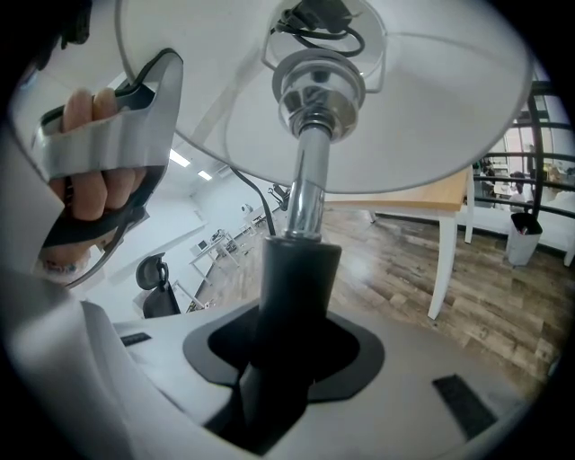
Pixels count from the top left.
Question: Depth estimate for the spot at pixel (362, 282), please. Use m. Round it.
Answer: 1.05 m

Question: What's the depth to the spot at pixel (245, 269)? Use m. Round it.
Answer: 2.70 m

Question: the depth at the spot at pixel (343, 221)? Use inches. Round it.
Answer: 84 in

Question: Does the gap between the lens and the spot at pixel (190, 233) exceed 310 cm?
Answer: Yes

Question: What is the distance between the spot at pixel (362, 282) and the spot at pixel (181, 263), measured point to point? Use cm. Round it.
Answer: 407 cm

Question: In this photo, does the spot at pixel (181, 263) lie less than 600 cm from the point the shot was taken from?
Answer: Yes

